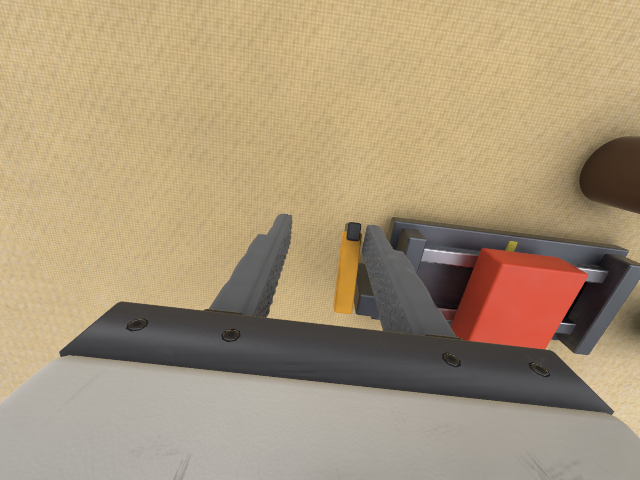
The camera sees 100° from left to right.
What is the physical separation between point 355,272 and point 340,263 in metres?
0.013

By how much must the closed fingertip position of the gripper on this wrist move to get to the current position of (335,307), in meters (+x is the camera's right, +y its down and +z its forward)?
(0.006, 0.056, -0.004)

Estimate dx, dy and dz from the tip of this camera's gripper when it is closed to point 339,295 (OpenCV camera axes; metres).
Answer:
(0.009, 0.047, -0.005)

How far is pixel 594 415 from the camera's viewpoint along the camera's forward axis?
61mm

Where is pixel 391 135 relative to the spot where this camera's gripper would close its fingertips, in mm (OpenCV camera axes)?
(54, -84, 19)

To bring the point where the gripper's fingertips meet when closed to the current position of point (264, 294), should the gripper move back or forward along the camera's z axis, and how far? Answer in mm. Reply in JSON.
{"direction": "back", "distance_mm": 98}

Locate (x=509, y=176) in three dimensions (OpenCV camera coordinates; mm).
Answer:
(168, -56, 238)

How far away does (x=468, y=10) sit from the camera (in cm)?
19.4

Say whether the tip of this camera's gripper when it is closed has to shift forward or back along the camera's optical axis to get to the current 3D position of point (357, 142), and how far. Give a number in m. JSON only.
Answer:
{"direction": "forward", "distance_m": 0.021}

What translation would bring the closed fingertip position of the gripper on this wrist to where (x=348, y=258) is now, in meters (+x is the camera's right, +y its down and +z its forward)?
(0.015, 0.019, -0.005)

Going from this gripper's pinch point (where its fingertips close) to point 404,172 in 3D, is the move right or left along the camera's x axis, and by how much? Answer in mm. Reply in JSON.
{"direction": "right", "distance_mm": 69}

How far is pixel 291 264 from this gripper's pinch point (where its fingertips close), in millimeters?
82

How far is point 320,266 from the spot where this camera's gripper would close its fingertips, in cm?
7.5

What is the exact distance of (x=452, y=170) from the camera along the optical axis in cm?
23.7

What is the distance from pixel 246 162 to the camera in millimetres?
237

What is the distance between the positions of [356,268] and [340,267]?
0.040 feet

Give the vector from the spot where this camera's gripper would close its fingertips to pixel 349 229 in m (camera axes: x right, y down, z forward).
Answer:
(0.016, -0.003, -0.010)

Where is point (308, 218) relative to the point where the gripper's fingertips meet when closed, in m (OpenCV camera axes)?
(-0.017, -0.016, 0.048)

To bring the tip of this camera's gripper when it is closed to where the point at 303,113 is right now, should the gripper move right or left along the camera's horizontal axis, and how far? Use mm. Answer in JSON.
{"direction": "left", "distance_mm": 20}

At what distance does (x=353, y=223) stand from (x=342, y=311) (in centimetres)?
6.7
